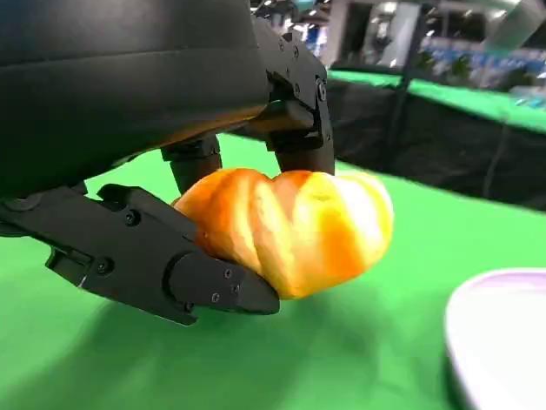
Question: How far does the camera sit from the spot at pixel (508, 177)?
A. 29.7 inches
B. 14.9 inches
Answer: A

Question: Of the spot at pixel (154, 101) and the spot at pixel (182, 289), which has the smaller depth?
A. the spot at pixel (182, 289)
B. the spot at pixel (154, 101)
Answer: B

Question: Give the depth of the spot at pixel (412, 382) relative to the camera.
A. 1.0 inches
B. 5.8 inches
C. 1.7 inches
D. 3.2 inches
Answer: B

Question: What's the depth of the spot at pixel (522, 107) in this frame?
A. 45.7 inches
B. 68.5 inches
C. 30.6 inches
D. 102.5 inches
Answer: C

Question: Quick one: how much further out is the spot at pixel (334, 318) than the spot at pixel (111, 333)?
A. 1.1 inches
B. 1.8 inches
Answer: A

